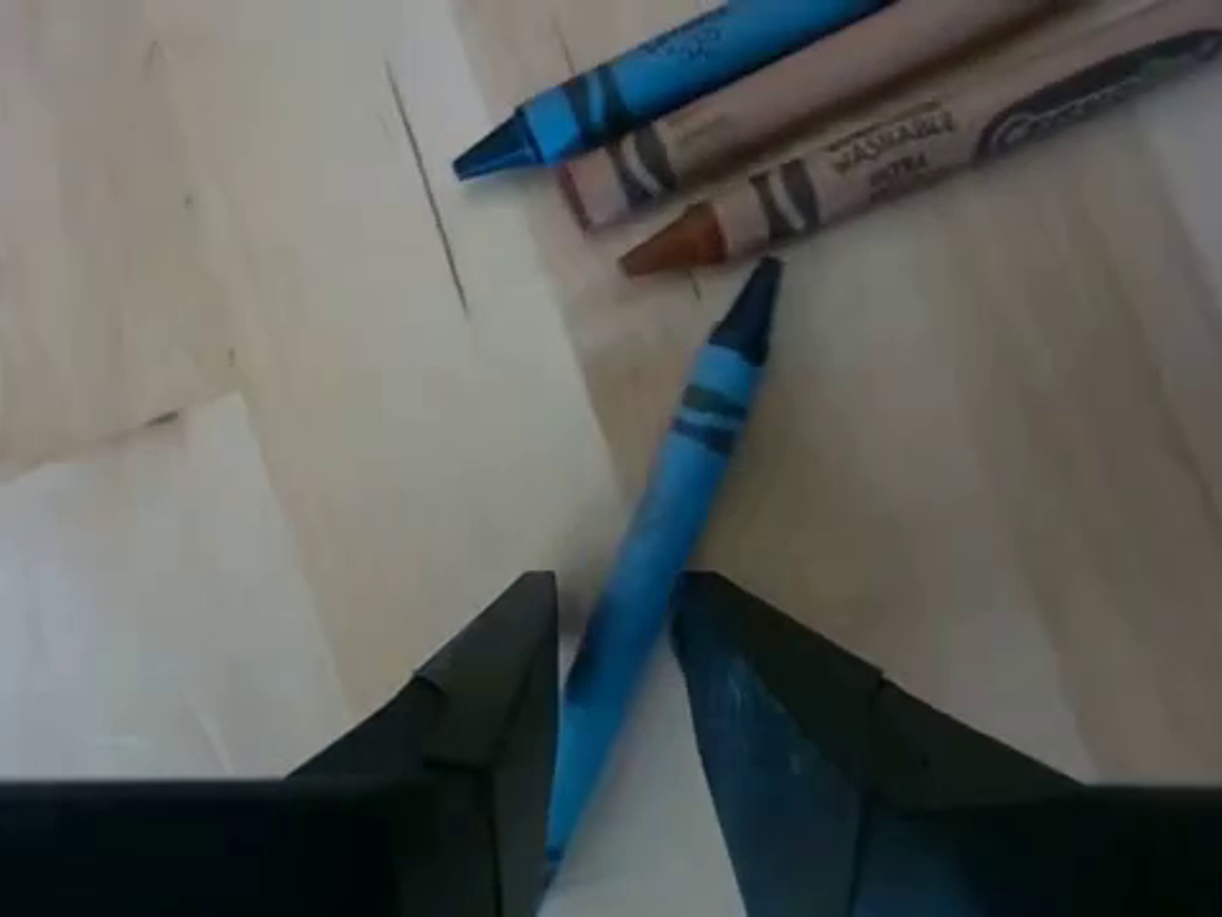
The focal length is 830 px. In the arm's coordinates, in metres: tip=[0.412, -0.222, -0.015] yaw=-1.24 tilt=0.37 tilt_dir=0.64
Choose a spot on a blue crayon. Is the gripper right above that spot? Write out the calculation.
Blue crayon: pixel (660, 520)
Going straight down, the gripper lands at: (628, 610)
Gap right in the picture ≈ 0.005 m
Gap up in the picture ≈ 0.013 m
Picture right, in the arm's axes = (cos(yaw), sin(yaw)) = (cos(-1.24), sin(-1.24)) = (0.325, -0.946)
Picture up, in the arm's axes = (-sin(yaw), cos(yaw)) = (0.946, 0.325)
Move = gap right × picture right + gap up × picture up = 0.005 × (0.325, -0.946) + 0.013 × (0.946, 0.325) = (0.014, -0.001) m
Goal = tip + move = (0.412, -0.222) + (0.014, -0.001) = (0.426, -0.223) m
Length of the move = √(0.014² + (-0.001)²) = 0.014 m
Lined up (within 0.02 m)? 0.014 < 0.02, so yes
